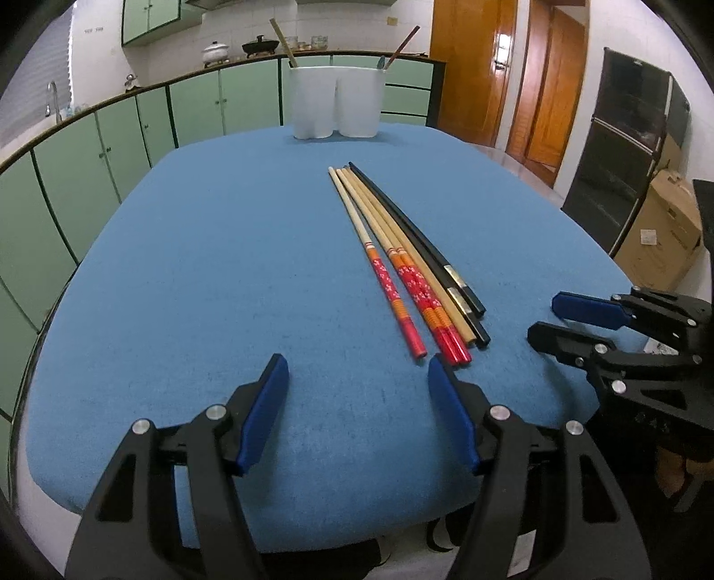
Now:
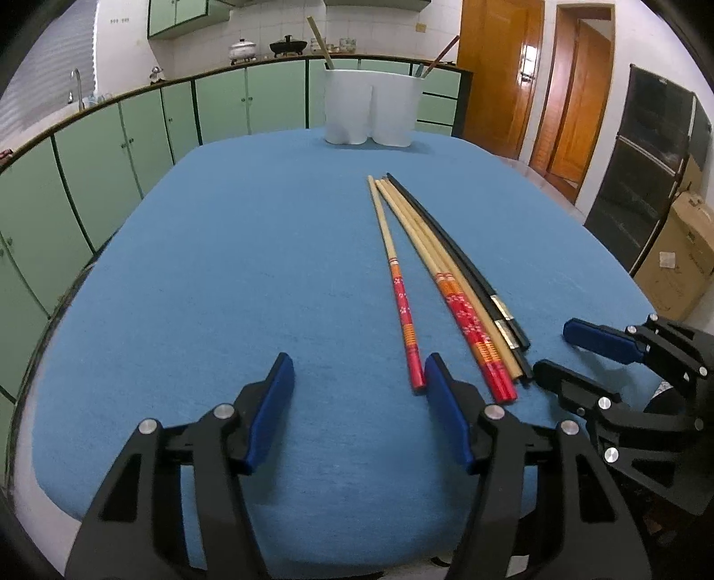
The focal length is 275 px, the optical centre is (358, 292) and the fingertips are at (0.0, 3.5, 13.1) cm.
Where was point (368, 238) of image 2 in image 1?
[342, 228]
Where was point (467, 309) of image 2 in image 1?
[418, 279]
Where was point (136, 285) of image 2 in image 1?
[119, 286]
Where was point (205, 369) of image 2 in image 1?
[196, 365]
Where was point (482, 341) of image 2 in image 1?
[433, 307]
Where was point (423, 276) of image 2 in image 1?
[378, 252]
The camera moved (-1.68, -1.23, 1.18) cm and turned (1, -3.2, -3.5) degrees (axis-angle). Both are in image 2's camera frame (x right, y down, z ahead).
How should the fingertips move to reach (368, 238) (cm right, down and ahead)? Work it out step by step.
Match in image 1: (342, 228)
Lens distortion: small
Corrected for the turn = (342, 228) rotated by (-1, 3.2, 3.5) degrees = (361, 233)
Disparity in x = 361 - 368 = -7 px, too small to triangulate
Depth by eye ≈ 20.1 cm
Right of the camera = (x - centre x) · depth / focal length = (368 - 358) · 20.1 / 275 = 0.7 cm
Down from the camera = (y - centre y) · depth / focal length = (238 - 292) · 20.1 / 275 = -3.9 cm
From the fingertips = (right, down, depth) - fingertips = (0.7, -3.9, 20.1) - (0.0, 3.5, 13.1) = (0.7, -7.4, 7.0) cm
Would the fingertips close on that exact spot? no
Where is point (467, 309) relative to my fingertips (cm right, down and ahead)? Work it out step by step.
Match in image 1: (418, 279)
Lens distortion: too large to triangulate
Depth by eye ≈ 14.9 cm
Right of the camera ≈ 6.2 cm
Down from the camera ≈ 1.0 cm
From the fingertips = (right, down, depth) - fingertips = (6.2, 1.0, 14.9) - (0.0, 3.5, 13.1) = (6.2, -2.5, 1.8) cm
Would the fingertips close on that exact spot? no
